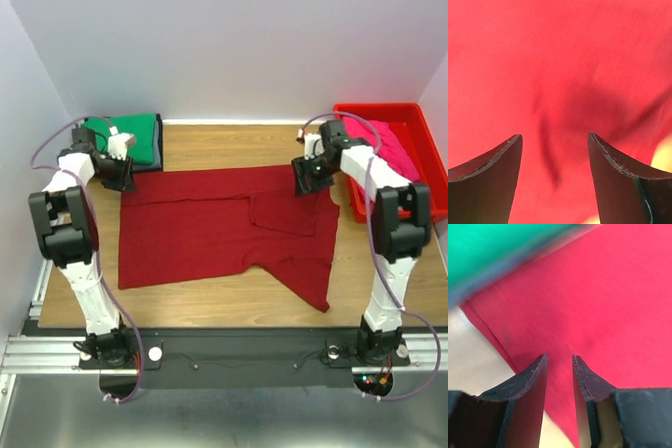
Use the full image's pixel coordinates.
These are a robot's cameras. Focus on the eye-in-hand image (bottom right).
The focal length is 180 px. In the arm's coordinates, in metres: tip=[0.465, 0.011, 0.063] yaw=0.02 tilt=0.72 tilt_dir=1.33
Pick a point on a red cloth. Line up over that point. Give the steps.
Red cloth: at (626, 294)
Going straight down, the gripper lands at: (553, 349)
Error right in the image ≈ 0.076 m
Error up in the image ≈ 0.052 m
Image right, in the arm's axes = (cos(yaw), sin(yaw)) = (cos(0.02), sin(0.02)) = (1.000, 0.020)
Image up, in the arm's axes = (-sin(yaw), cos(yaw)) = (-0.020, 1.000)
Move = error right · image right + error up · image up = 0.076 · (1.000, 0.020) + 0.052 · (-0.020, 1.000) = (0.075, 0.054) m
Goal = tip + move = (0.465, 0.011) + (0.075, 0.054) = (0.540, 0.065) m
Length of the move = √(0.075² + 0.054²) = 0.092 m
Lined up before the move (within 0.02 m)? 0.092 ≥ 0.02, so no
